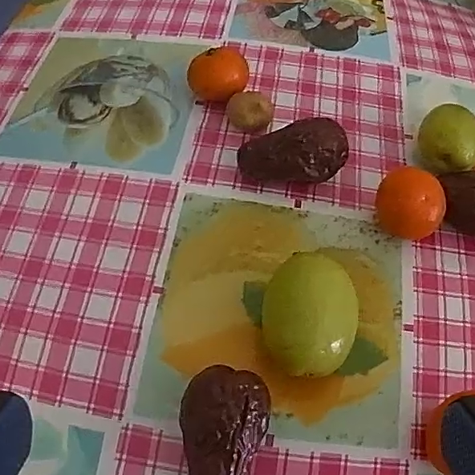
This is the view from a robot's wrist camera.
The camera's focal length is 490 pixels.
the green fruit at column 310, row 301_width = 4.0 cm
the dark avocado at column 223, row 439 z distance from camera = 16.8 cm
